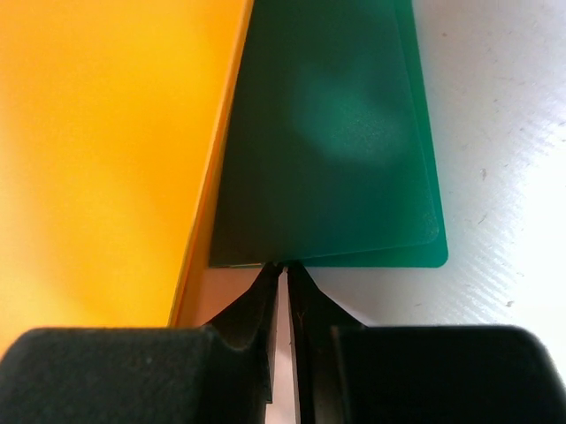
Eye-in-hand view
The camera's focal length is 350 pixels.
**Question:** Find the distance between point (503, 300) and the camera. Reply in plain English.
**Answer:** Point (503, 300) sits about 11.1 centimeters away.

**Question:** Is point (79, 317) nearer the camera than point (471, 142), or is it the reverse? Reply in plain English.
**Answer:** It's point (471, 142).

**Question:** Please tell me the depth of point (551, 219) as seen from the camera. Reply in plain English.
**Answer:** 9.9 centimeters or so.

**Question:** Point (314, 70) closer than 15 centimeters to the lens?
**Answer:** yes

**Question:** Measure the straight-line distance from point (314, 70) to point (79, 317). Reply in plain English.
**Answer:** Looks like 15.5 centimeters.

